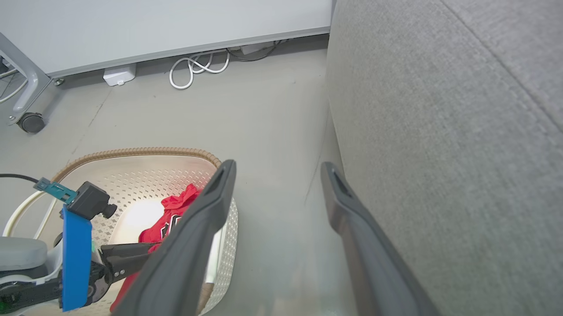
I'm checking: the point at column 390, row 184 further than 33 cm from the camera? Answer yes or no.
No.
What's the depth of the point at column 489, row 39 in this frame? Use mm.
109 mm.
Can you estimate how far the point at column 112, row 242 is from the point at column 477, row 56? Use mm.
557 mm.
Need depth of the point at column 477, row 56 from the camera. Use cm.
11.2 cm.
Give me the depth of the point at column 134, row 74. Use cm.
71.4 cm.
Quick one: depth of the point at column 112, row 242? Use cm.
39.5 cm.
